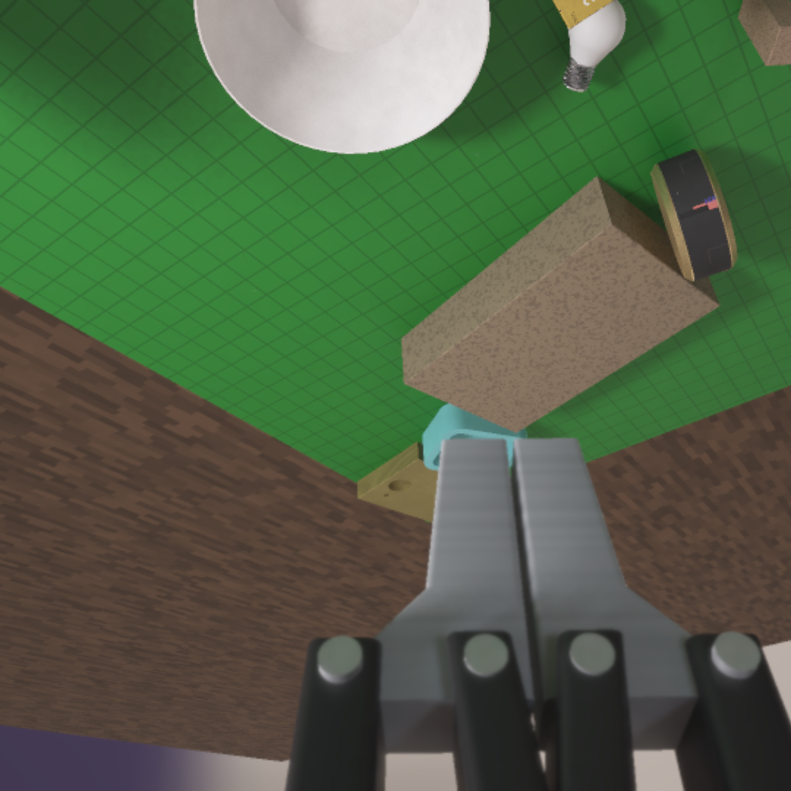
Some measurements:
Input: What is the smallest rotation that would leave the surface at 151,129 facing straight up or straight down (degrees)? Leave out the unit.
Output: 0
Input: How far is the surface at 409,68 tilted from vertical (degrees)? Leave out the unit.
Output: 31
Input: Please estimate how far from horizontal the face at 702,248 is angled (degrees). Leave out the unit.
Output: 16
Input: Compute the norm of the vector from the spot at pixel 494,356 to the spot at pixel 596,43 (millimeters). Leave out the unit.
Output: 258
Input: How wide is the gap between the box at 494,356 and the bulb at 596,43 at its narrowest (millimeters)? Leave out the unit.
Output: 84
